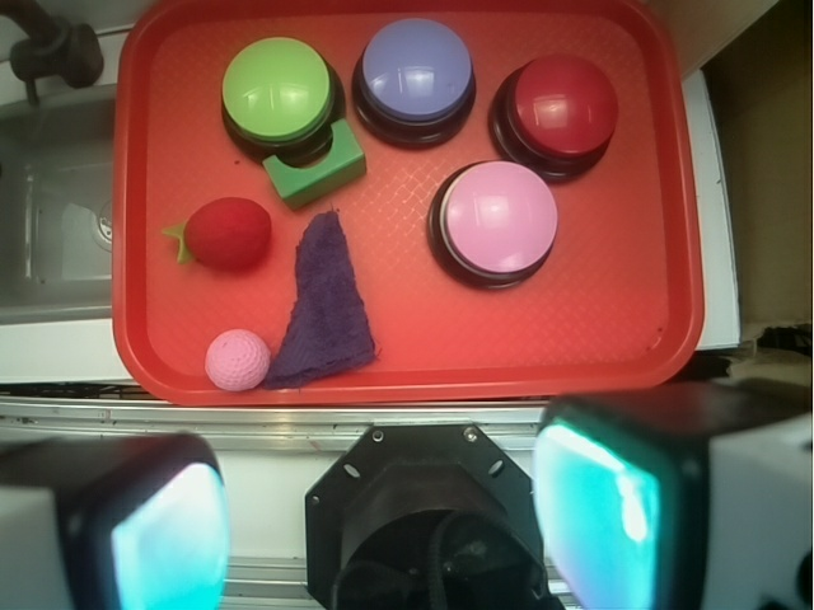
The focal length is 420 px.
Question: Compared with the spot now at the image centre, does the red tray @ <598, 318> slip out of the picture earlier or later when the camera turns left?
Answer: earlier

Question: Which direction of camera yaw, right or left, would bring the red fuzzy ball @ <232, 233> closer to the middle of the image?
Answer: left

